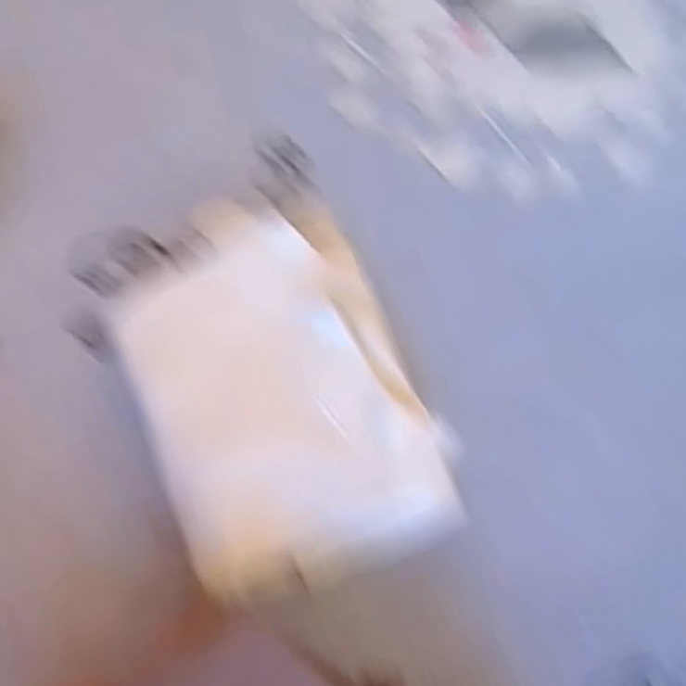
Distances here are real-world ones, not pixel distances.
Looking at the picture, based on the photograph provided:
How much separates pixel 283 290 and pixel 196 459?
16.1 cm

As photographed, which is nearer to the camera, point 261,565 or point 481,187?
point 261,565

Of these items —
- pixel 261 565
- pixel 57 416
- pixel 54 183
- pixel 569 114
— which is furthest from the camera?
pixel 569 114

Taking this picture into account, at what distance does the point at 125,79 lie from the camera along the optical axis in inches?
30.13

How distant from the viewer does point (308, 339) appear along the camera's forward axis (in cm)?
58.8

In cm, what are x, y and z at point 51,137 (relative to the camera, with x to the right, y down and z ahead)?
(-30.2, -21.3, 71.9)

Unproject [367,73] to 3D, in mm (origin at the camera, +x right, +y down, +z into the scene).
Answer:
(28, -310, 799)

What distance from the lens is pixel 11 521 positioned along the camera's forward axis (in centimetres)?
57.4

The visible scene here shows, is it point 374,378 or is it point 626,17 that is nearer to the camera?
point 374,378

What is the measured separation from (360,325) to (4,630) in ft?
1.208

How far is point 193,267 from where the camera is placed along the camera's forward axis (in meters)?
0.646

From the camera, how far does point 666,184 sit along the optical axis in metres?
0.732

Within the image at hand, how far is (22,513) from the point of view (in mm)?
578

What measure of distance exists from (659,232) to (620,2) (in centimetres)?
33.3

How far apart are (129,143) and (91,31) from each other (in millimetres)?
193

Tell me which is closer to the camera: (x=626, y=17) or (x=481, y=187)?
(x=481, y=187)

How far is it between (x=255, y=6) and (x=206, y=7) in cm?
5.8

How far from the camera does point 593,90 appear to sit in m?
0.795

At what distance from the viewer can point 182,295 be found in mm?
629

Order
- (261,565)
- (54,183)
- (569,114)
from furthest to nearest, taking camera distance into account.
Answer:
(569,114), (54,183), (261,565)

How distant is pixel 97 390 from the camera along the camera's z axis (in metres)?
0.628

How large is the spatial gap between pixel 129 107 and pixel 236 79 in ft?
0.401

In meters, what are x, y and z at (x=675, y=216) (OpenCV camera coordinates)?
(0.344, -0.131, 0.718)
